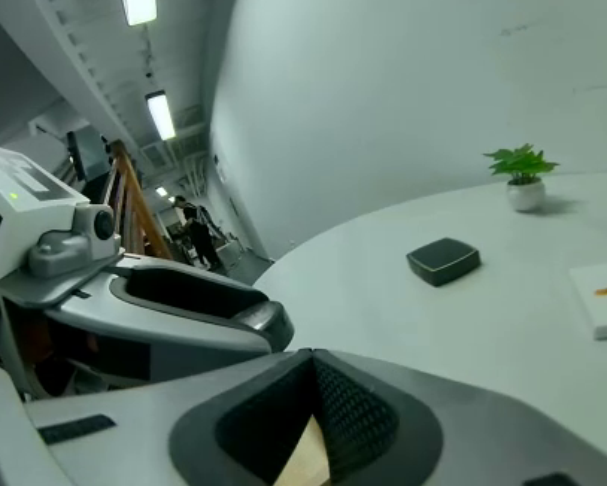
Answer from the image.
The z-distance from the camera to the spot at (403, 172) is 72.5 cm.
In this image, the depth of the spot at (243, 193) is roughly 302.7 cm.
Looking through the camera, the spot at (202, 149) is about 427.8 cm away.
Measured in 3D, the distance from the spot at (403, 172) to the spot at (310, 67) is 63.6 cm.
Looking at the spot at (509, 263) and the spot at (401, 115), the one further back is the spot at (401, 115).
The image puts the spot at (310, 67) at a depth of 85.8 cm.
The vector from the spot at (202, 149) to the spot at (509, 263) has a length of 509.1 cm.
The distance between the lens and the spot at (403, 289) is 24.2 cm.
